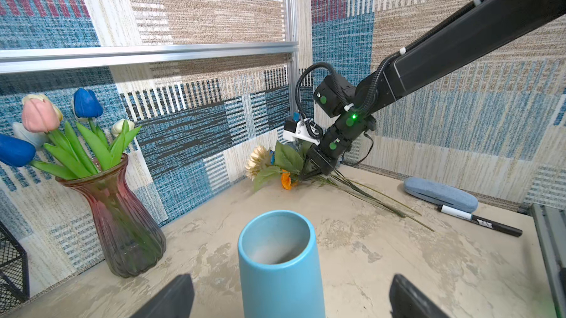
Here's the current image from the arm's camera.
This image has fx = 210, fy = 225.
the blue vase at x=279, y=277 sideways distance from gripper = left 0.2 inches
depth reading for the blue vase at x=279, y=277 = 6.4 inches
